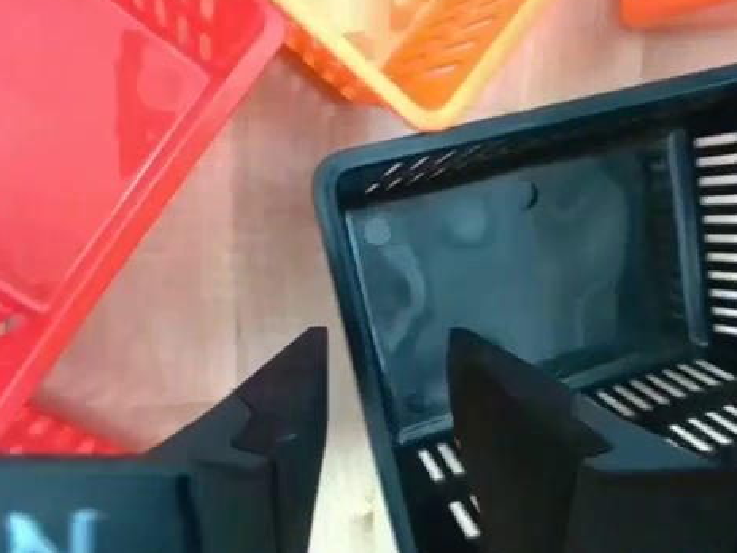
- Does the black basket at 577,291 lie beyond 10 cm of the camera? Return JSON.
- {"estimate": true}
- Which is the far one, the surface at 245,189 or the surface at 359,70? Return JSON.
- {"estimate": "surface at 245,189"}
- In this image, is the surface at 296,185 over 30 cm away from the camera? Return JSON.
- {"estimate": false}
